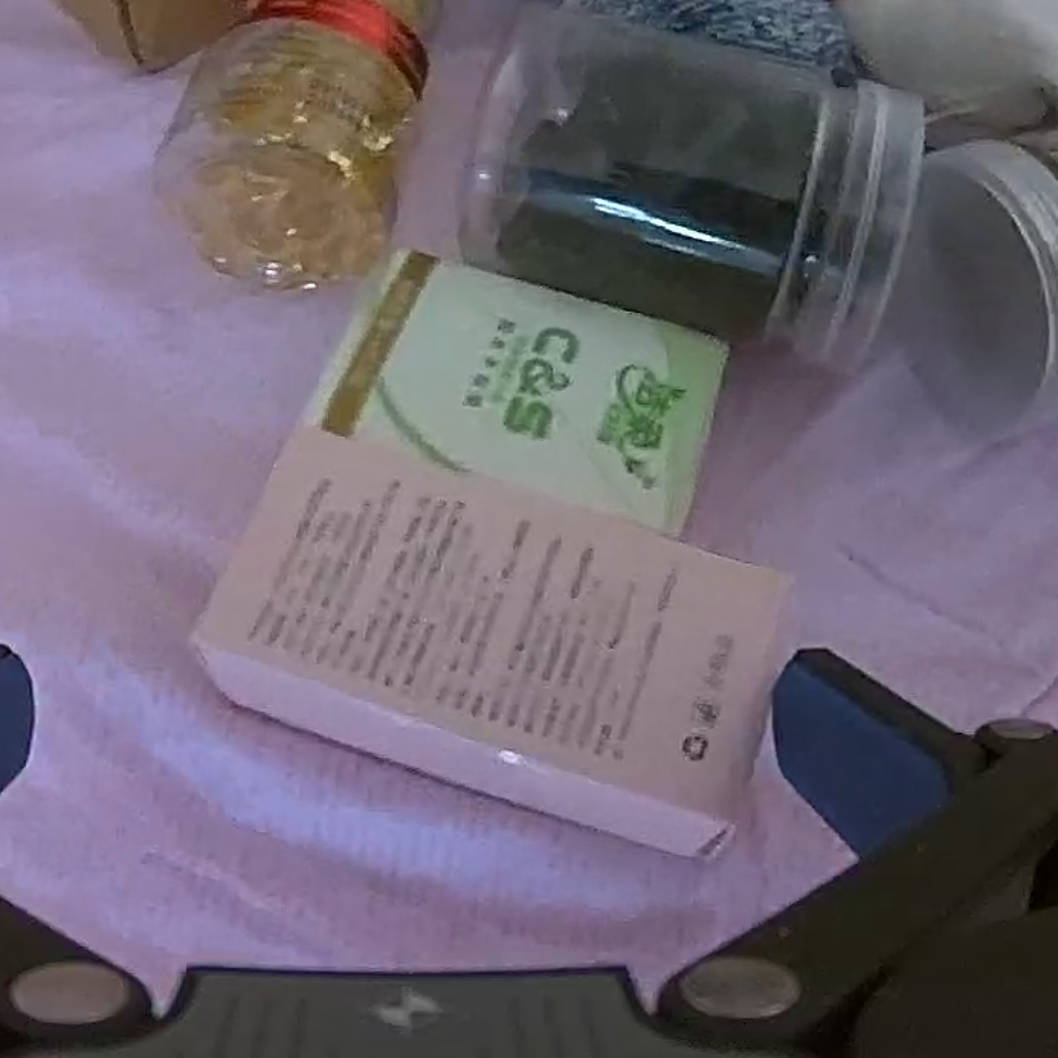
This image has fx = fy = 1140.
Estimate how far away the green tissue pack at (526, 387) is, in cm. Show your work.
True size ≈ 6.2 cm
Opposite edges: (354, 336), (706, 440)
Size in pixels = √((706 - 354)² + (440 - 336)²) = 367 px
Depth = focal length · true size / size in pixels = 1140 · 6.2 / 367 = 19.3 cm
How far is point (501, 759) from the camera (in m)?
0.146
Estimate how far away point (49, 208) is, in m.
0.242
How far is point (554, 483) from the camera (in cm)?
17.8
